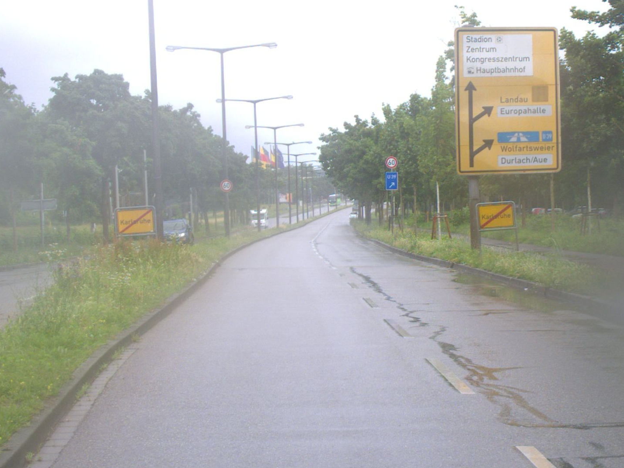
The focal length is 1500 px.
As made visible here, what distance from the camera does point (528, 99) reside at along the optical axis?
43.5m

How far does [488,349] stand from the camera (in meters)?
38.6

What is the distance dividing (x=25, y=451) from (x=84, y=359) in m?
4.82

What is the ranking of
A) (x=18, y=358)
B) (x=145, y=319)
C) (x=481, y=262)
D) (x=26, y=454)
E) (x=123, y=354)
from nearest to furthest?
(x=26, y=454), (x=18, y=358), (x=123, y=354), (x=145, y=319), (x=481, y=262)

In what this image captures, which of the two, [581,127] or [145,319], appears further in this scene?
[581,127]

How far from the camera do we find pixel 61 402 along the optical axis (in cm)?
1094

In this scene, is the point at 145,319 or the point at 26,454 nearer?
the point at 26,454

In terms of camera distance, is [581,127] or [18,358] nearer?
[18,358]

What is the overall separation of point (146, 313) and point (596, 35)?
94.3 ft

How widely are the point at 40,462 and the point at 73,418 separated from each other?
1.86 m

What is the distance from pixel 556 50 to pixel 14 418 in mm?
35702

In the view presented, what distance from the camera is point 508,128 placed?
43.6m

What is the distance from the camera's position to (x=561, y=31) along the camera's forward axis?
43.6 metres

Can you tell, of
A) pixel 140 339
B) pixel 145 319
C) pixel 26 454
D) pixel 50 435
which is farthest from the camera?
pixel 145 319

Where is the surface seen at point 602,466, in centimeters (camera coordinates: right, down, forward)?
(172, 137, 886)

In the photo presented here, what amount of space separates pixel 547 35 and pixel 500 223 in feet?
24.7

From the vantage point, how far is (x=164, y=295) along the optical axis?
76.4 ft

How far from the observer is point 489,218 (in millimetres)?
38529

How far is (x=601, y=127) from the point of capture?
4507cm

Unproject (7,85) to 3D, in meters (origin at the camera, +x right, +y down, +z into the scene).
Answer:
(-11.08, -5.36, 54.45)

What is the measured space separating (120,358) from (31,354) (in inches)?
57.5

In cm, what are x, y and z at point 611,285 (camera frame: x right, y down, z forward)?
(490, 84, 2452)

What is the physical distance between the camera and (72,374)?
12344 mm
